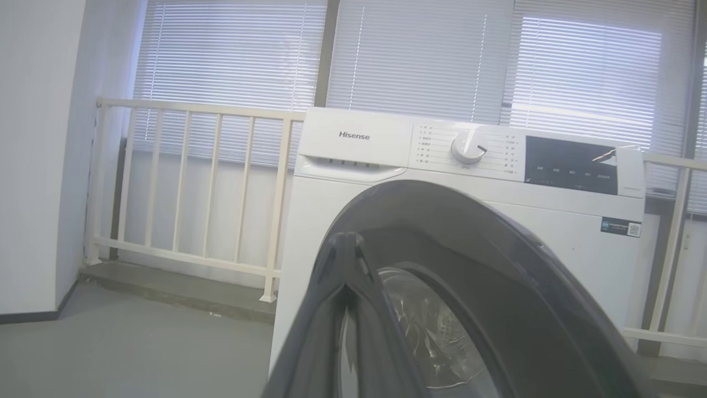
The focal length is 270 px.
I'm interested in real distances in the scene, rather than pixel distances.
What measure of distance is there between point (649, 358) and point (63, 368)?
2.17m

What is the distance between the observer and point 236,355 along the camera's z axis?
0.98m

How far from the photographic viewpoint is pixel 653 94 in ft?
3.83

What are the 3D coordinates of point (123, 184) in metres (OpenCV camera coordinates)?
(-1.160, -0.040, 1.359)

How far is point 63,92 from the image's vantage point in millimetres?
978

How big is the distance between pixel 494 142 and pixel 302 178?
330 mm

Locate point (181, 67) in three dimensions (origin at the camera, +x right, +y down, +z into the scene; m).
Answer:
(-0.895, -0.654, 1.413)

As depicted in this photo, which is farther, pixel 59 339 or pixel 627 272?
pixel 59 339

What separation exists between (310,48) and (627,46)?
1466 mm

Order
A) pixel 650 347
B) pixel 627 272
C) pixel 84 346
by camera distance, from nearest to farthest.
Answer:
1. pixel 627 272
2. pixel 84 346
3. pixel 650 347

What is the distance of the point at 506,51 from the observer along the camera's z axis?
124.5 cm

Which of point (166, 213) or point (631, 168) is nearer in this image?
point (631, 168)

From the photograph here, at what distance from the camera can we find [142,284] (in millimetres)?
1272

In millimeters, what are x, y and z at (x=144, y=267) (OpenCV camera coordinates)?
(-1125, 406, 1460)

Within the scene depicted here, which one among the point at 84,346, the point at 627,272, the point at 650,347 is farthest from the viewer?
the point at 650,347

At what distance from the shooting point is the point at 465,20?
4.123 ft

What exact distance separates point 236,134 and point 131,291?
2.939 feet

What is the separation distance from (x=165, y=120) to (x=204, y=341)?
1049 millimetres

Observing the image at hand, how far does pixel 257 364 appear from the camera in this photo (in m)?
0.96

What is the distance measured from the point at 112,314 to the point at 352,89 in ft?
4.69

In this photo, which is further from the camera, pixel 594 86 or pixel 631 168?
pixel 594 86

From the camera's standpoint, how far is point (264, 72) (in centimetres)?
136.9

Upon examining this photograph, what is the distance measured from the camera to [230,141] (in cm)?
132.3
